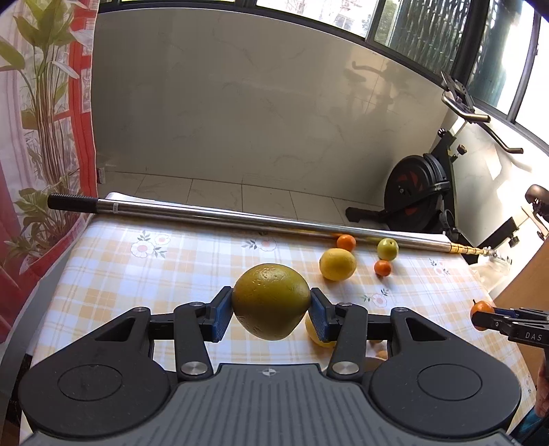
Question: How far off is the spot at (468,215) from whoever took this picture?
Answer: 112.7 cm.

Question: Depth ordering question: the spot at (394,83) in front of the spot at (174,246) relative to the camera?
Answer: Nope.

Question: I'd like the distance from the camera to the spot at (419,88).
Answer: 118.3 cm.

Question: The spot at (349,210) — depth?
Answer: 151.6 cm.

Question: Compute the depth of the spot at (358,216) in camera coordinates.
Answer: 151.2 cm.

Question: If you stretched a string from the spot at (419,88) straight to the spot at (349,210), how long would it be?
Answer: 90.9 cm.

